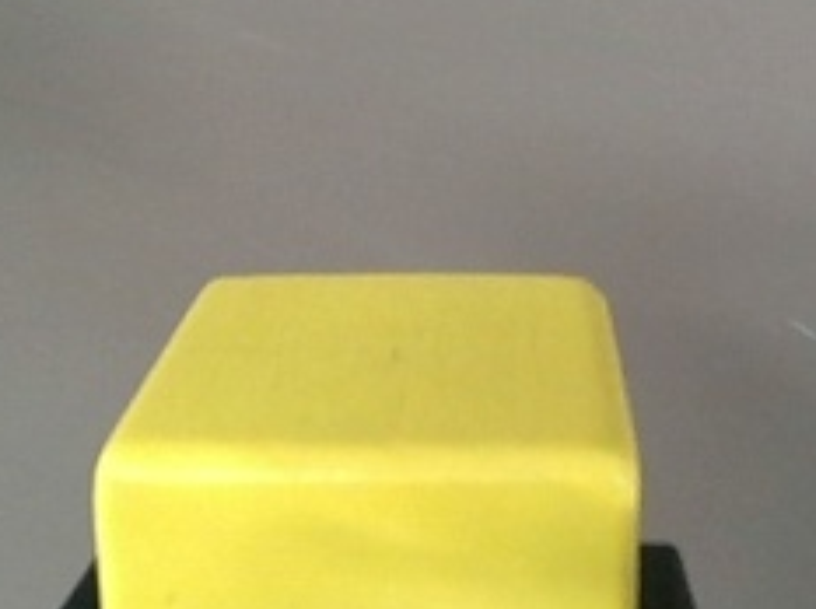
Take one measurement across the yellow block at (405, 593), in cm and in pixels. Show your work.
True size ≈ 4.8 cm
Opposite edges: (103, 593), (635, 593)
Size in the image = 635 − 103 = 532 px
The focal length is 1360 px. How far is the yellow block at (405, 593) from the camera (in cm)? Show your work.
Depth = focal length × true size ÷ size in the image = 1360 × 4.8 ÷ 532 = 12.3 cm
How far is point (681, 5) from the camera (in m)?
0.36
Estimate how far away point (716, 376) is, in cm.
37.5
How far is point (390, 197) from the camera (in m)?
0.38
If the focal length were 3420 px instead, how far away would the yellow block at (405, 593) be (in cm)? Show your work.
Depth = focal length × true size ÷ size in the image = 3420 × 4.8 ÷ 532 = 30.9 cm
